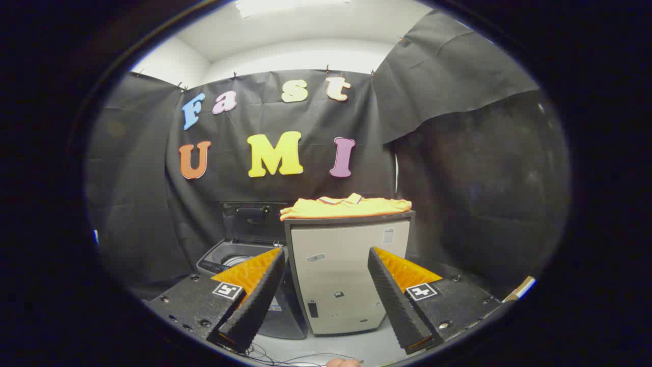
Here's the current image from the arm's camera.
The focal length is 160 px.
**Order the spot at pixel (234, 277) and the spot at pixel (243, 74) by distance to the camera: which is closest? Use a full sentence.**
Weighing the spot at pixel (234, 277) against the spot at pixel (243, 74) for camera distance, the nearer is the spot at pixel (234, 277).

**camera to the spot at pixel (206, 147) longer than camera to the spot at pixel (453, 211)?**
Yes.

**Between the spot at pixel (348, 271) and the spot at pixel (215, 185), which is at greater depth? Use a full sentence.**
In terms of distance to the camera, between the spot at pixel (348, 271) and the spot at pixel (215, 185) the larger belongs to the spot at pixel (215, 185).

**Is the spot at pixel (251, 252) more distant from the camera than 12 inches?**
Yes.

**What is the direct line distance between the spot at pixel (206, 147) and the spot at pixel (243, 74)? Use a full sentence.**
The segment joining the spot at pixel (206, 147) and the spot at pixel (243, 74) has a length of 30.7 inches.

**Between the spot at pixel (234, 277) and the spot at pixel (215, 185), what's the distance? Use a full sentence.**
The direct distance between the spot at pixel (234, 277) and the spot at pixel (215, 185) works out to 45.2 inches.

